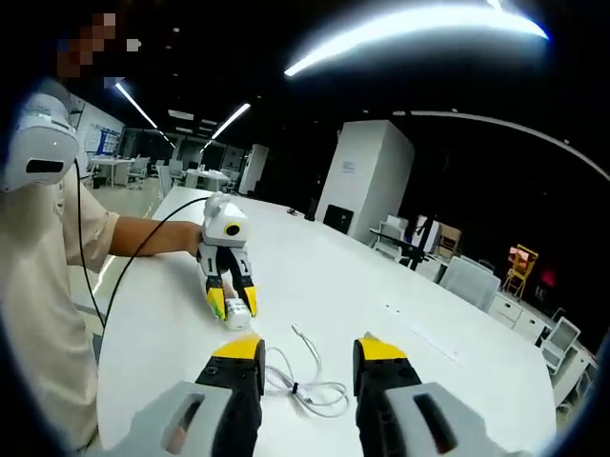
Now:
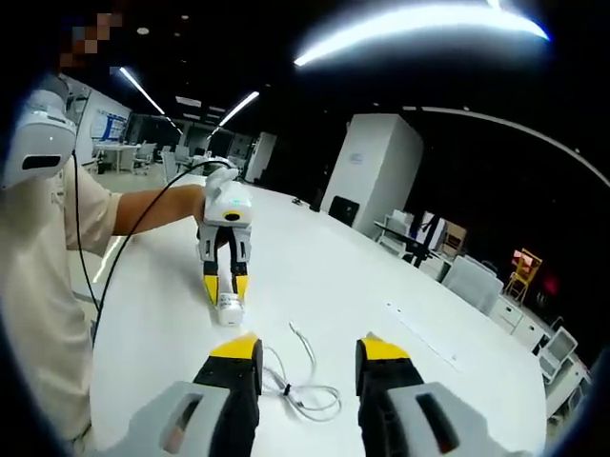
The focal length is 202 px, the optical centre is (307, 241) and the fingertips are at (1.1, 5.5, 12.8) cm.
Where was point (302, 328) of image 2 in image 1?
[305, 331]
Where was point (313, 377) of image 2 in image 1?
[319, 375]
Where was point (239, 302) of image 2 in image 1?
[247, 307]
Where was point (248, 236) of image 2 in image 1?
[246, 255]
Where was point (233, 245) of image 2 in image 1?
[234, 263]
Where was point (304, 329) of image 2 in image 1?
[307, 332]
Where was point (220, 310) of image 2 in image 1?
[228, 316]
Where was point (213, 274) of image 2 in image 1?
[218, 287]
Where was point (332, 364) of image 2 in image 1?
[336, 361]
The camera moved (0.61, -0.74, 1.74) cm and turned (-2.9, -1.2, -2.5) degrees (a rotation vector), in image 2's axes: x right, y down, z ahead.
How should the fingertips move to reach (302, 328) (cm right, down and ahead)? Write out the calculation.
In image 1: (305, 331)
Lens distortion: small
With the camera's turn undone = (305, 331) rotated by (2.9, 1.2, 2.5) degrees = (306, 319)
Shift in y = 319 - 328 = -9 px, too small to triangulate
Estimated depth ≈ 31.0 cm
Right of the camera ≈ -0.9 cm
Down from the camera ≈ 14.4 cm
Offset = (right, down, depth) - fingertips = (-0.9, 14.4, 31.0) - (1.1, 5.5, 12.8) = (-2.0, 8.9, 18.2) cm
Between the fingers? no
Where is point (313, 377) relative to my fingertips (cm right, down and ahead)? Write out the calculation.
In image 1: (319, 375)
Lens distortion: significant, but it mostly cancels in the depth
With the camera's turn undone = (319, 375) rotated by (2.9, 1.2, 2.5) degrees = (317, 361)
Shift in y = 361 - 377 = -16 px
Pixels from centre = 361 - 241 = 120 px
Depth = (focal length * move down - pixels from centre * move ahead) / shift = (202 * (-0.74) - 120 * 1.74) / (-16) = (-149.48 - 208.8) / (-16) = -358.28 / (-16) = 22.4 cm
Right of the camera ≈ 0.7 cm
Down from the camera ≈ 18.1 cm
Offset = (right, down, depth) - fingertips = (0.7, 18.1, 22.4) - (1.1, 5.5, 12.8) = (-0.4, 12.6, 9.6) cm
Between the fingers? no
